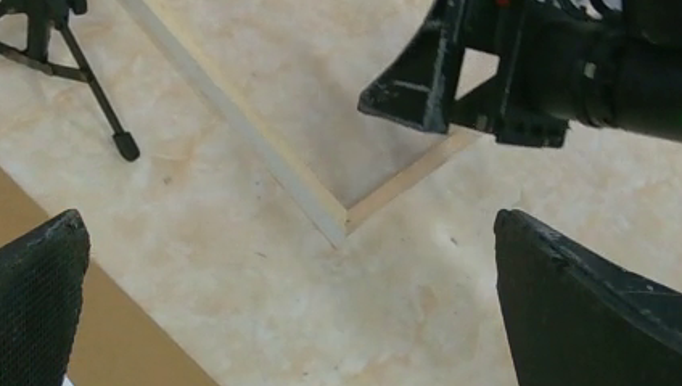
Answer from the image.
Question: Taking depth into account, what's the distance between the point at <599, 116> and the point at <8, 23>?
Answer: 0.41 meters

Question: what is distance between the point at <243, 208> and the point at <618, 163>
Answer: Straight line: 0.37 meters.

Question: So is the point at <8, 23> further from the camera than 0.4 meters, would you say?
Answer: Yep.

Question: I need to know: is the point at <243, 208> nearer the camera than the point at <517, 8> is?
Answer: Nope.

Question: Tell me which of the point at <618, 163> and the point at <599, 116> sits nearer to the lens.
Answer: The point at <599, 116> is closest.

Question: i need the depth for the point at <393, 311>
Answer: Looks like 0.50 meters.

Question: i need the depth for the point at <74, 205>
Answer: Estimated at 0.45 meters.

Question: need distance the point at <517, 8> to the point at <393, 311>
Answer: I'd say 0.22 meters.

